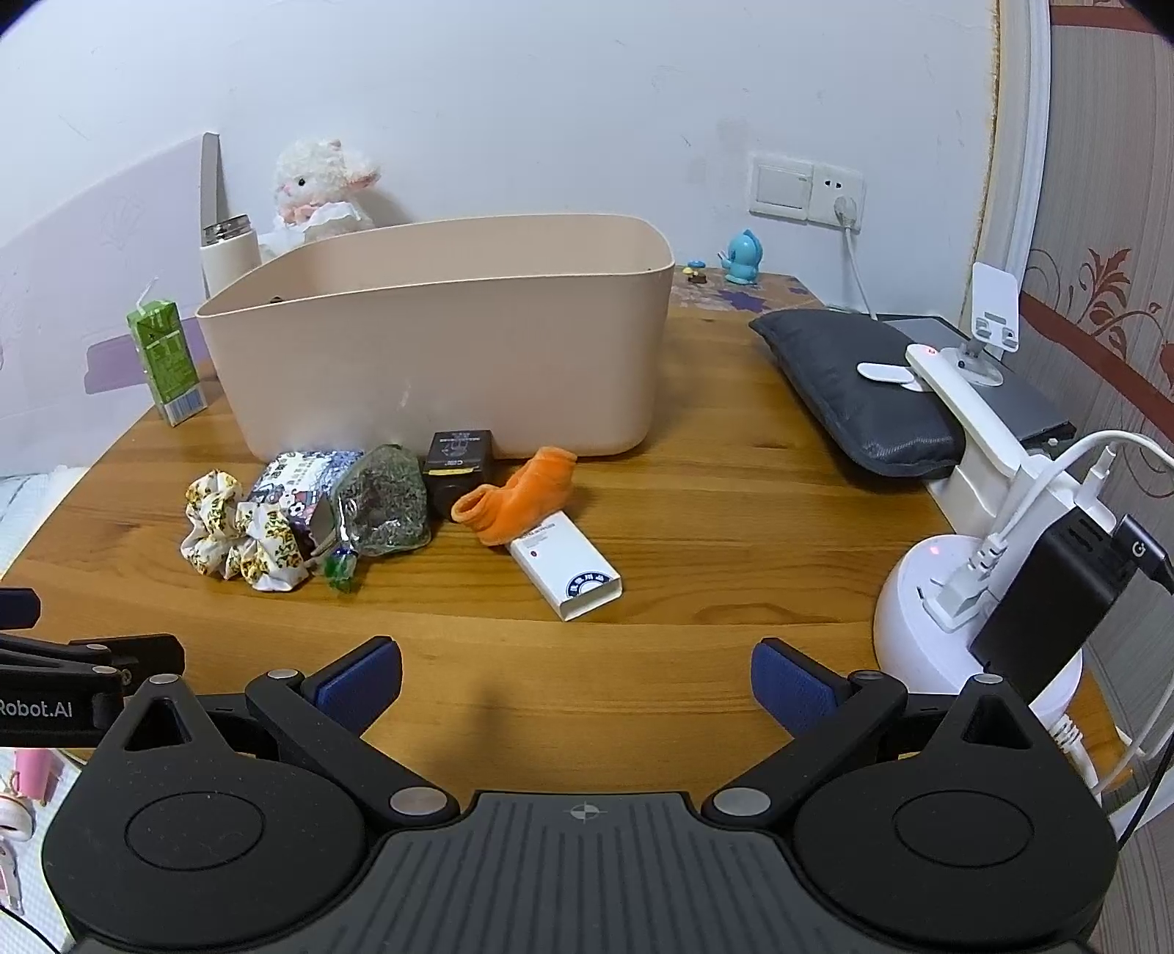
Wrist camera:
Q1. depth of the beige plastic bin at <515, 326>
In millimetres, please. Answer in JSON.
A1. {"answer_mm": 261}

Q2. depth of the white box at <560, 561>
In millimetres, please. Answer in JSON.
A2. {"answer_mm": 247}

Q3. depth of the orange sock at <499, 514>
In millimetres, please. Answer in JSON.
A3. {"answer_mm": 255}

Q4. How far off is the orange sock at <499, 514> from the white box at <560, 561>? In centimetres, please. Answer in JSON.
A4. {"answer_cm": 3.7}

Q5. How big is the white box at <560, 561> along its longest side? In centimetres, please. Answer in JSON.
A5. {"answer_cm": 4.8}

